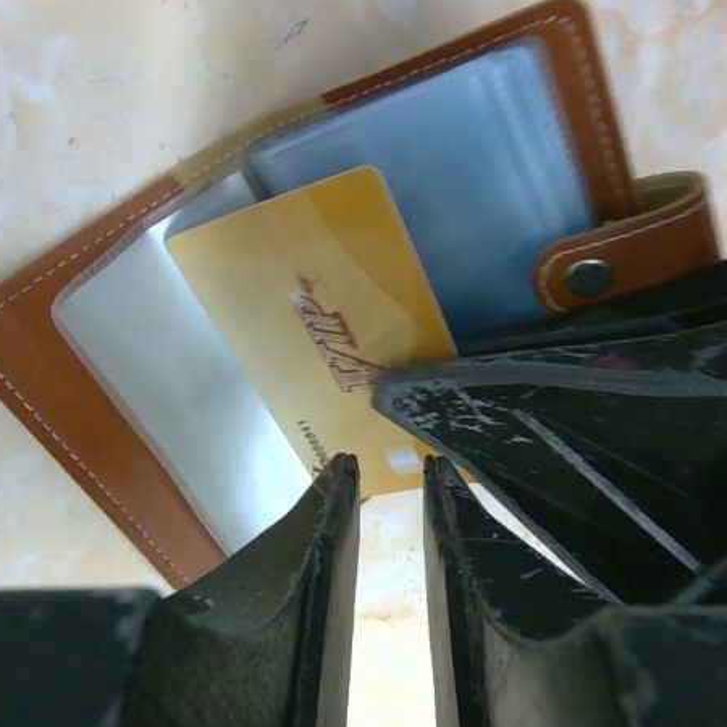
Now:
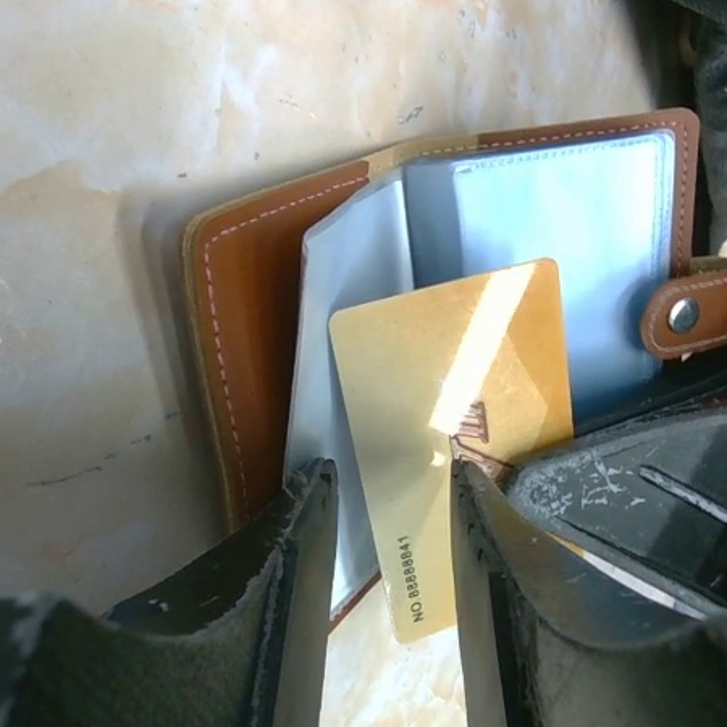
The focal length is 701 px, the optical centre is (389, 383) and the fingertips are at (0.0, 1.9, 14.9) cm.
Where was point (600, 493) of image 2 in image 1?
[470, 420]
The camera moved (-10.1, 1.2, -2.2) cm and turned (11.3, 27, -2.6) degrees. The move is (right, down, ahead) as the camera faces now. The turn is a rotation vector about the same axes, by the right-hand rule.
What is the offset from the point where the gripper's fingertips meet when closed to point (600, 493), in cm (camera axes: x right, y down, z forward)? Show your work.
Match in image 1: (470, 420)
Lens distortion: small
Corrected for the turn = (470, 420) rotated by (-11.3, -27, 2.6) degrees = (119, 567)
Shift in x = 119 − 600 = -481 px
Pixels from centre = 119 − 389 = -270 px
Depth = (focal length × move right − pixels from centre × move ahead) ÷ shift = (701 × (-10.1) − (-270) × (-2.2)) ÷ (-481) = (-7080.1 − 594) ÷ (-481) = -7674.1 ÷ (-481) = 16.0 cm
Right of the camera = (x − centre x) × depth ÷ focal length = (600 − 389) × 16.0 ÷ 701 = 4.8 cm
Down from the camera = (y − centre y) × depth ÷ focal length = (493 − 383) × 16.0 ÷ 701 = 2.5 cm
From the fingertips = (right, down, depth) − fingertips = (4.8, 2.5, 16.0) − (0.0, 1.9, 14.9) = (4.8, 0.6, 1.1) cm
Would the fingertips close on that exact spot? maybe
